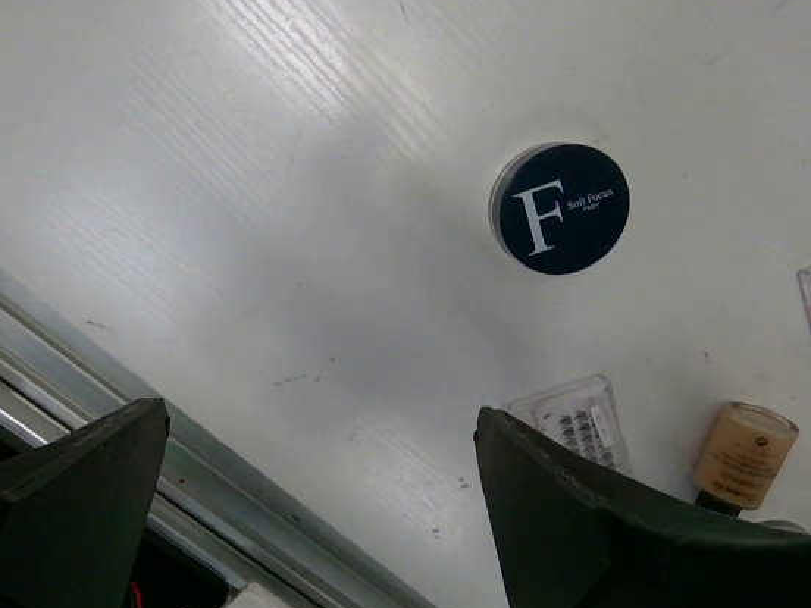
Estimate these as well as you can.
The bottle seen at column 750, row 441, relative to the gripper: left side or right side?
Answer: right
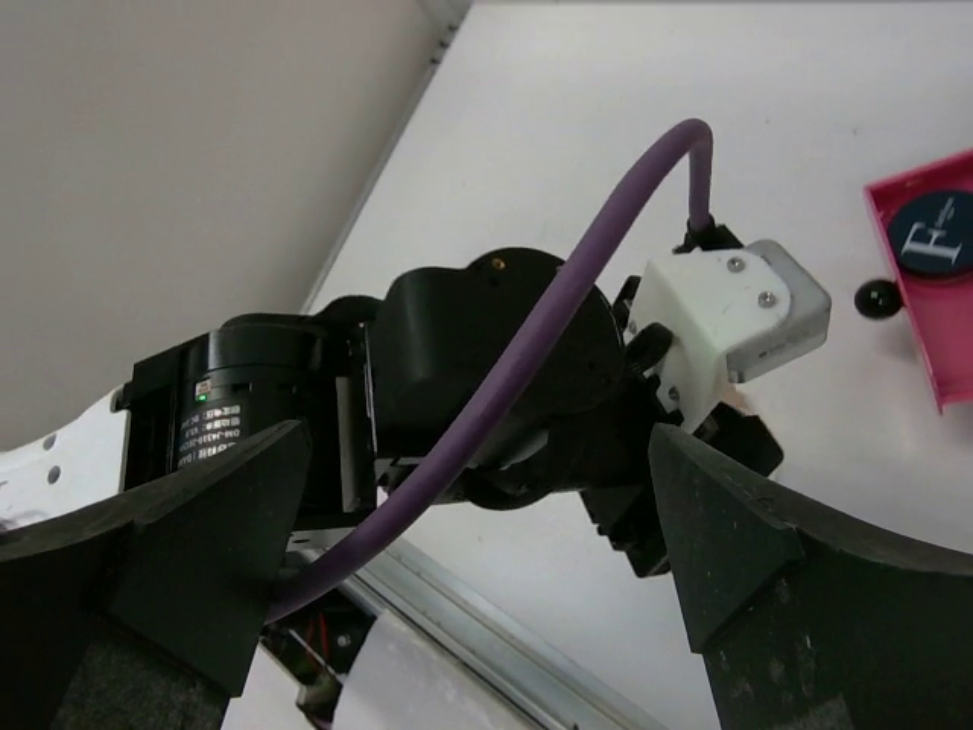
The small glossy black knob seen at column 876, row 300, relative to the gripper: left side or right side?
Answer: right
